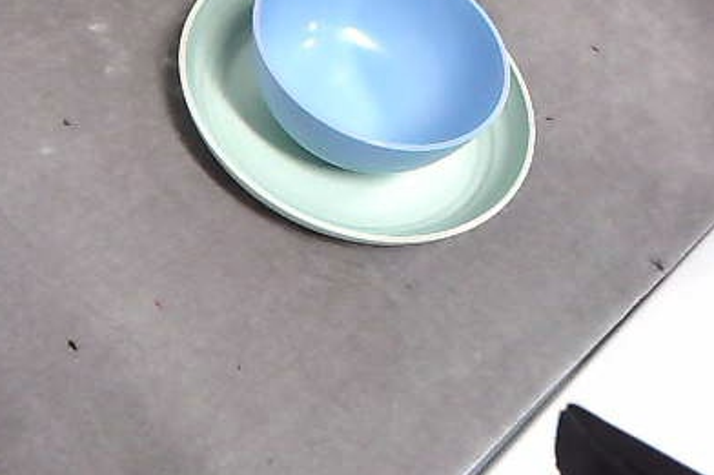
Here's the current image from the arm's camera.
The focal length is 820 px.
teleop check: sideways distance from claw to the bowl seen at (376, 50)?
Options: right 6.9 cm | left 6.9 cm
right 6.9 cm
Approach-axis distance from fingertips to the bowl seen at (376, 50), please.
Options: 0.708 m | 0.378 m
0.378 m
